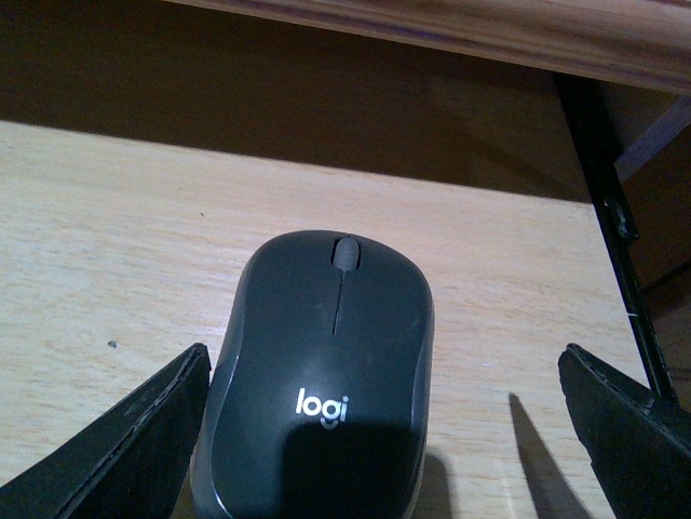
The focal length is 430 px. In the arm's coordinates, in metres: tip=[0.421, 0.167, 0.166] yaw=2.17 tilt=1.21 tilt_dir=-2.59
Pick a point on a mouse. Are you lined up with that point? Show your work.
Mouse: at (324, 389)
Going straight down, the gripper lands at: (379, 361)
Error right in the picture ≈ -0.013 m
Error up in the picture ≈ -0.008 m
Picture right, in the arm's axes = (cos(yaw), sin(yaw)) = (cos(2.17), sin(2.17)) = (-0.564, 0.826)
Picture up, in the arm's axes = (-sin(yaw), cos(yaw)) = (-0.826, -0.564)
Move = error right × picture right + error up × picture up = -0.013 × (-0.564, 0.826) + (-0.008) × (-0.826, -0.564) = (0.014, -0.006) m
Goal = tip + move = (0.421, 0.167) + (0.014, -0.006) = (0.435, 0.161) m
Distance to move = √(0.014² + (-0.006)²) = 0.015 m
Lined up (within 0.02 m)? 0.015 < 0.02, so yes
